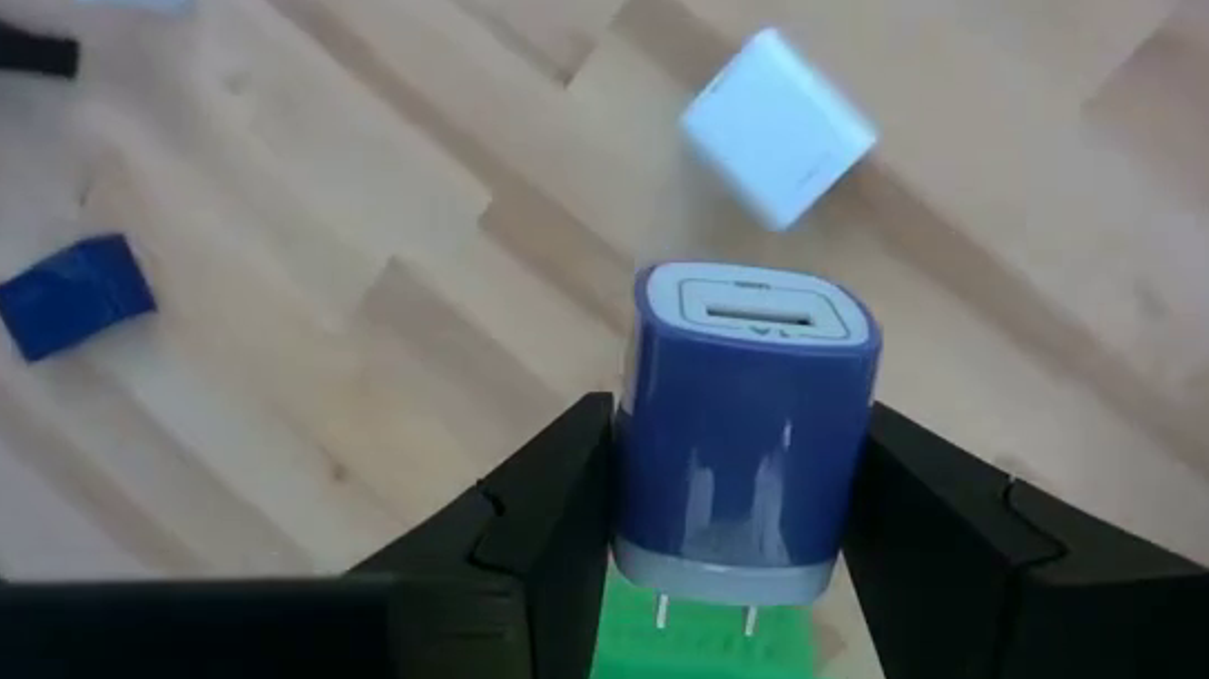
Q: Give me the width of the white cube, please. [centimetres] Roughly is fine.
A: It measures about 4 centimeters.
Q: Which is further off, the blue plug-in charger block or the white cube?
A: That would be the white cube.
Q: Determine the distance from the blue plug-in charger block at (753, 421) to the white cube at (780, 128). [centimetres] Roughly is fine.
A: It's about 14 centimeters.
